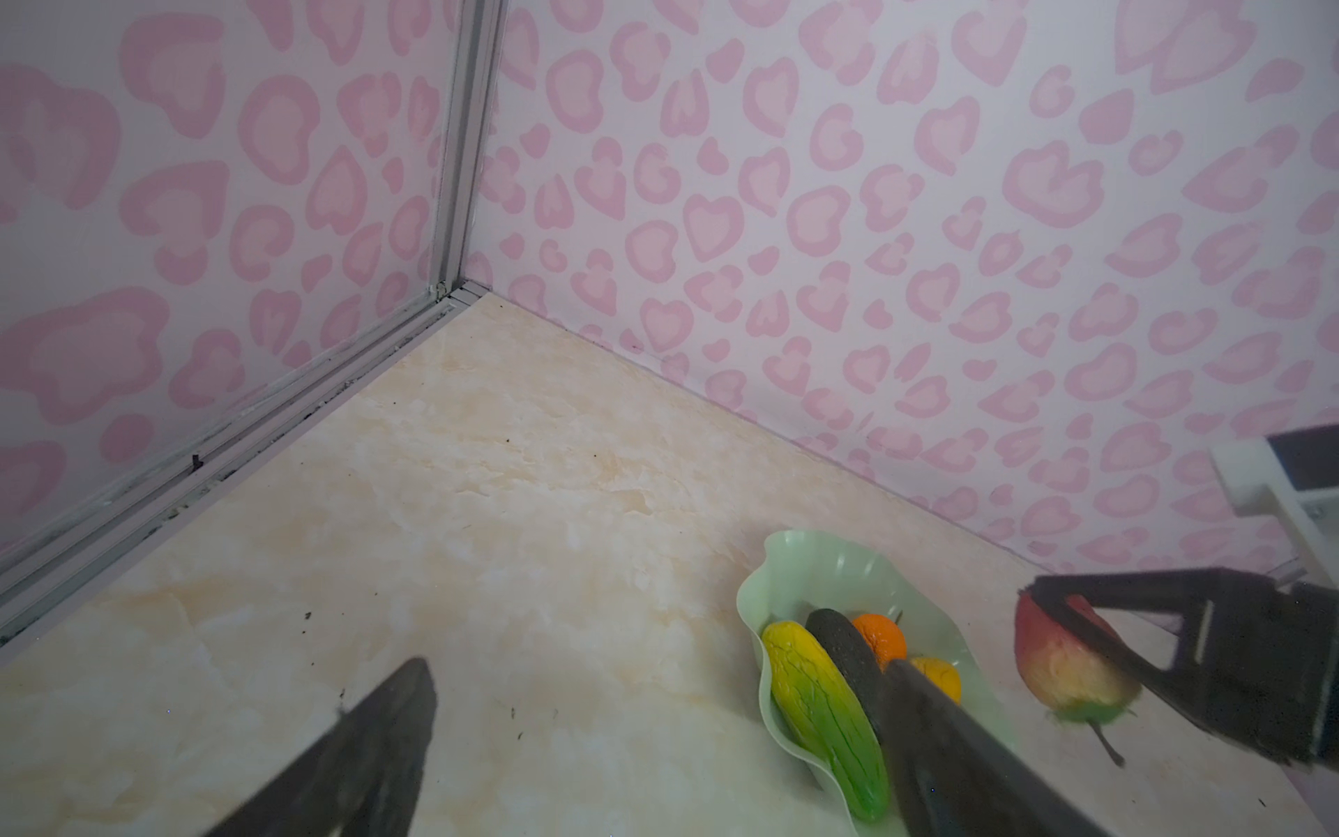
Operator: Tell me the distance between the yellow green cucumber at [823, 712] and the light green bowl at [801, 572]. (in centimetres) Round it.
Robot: 12 centimeters.
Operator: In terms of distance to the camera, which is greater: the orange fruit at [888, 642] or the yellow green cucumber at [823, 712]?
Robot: The orange fruit.
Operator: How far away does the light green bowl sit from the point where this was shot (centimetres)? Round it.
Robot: 42 centimeters.
